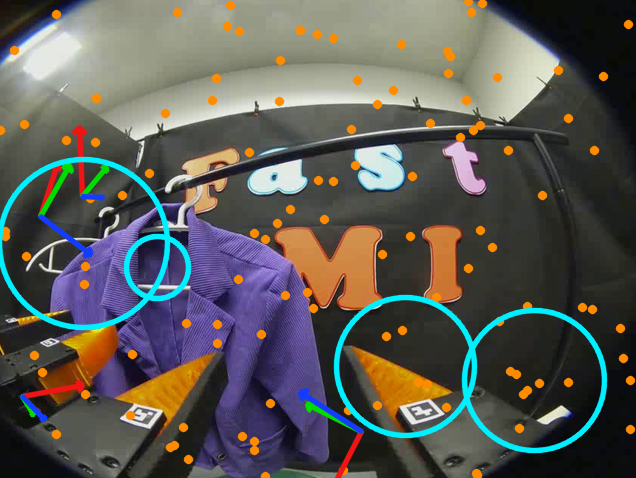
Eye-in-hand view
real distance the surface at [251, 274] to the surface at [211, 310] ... 8.7 cm
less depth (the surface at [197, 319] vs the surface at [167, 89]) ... the surface at [197, 319]
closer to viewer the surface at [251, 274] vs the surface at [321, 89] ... the surface at [251, 274]
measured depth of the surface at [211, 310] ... 30.8 cm
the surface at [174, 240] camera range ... 35.0 cm
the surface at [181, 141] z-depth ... 105.1 cm
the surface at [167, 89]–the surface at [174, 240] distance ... 198.9 cm
